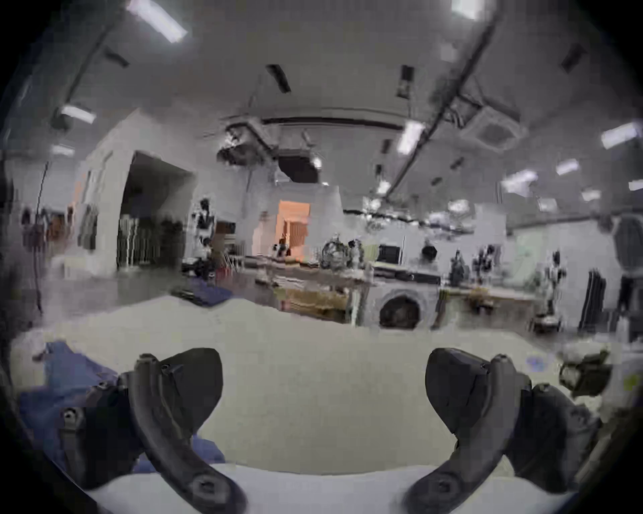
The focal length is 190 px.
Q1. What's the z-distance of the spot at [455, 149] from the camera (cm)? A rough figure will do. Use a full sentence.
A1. The spot at [455, 149] has a depth from the camera of 525 cm.

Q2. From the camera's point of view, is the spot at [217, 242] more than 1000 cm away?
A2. No.

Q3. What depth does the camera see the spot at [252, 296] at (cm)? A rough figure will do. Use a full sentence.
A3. The distance from the camera to the spot at [252, 296] is 292 cm.

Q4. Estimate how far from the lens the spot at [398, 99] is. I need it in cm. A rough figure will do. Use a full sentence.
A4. From where the picture was taken, the spot at [398, 99] is about 379 cm away.

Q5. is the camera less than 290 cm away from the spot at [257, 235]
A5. No.

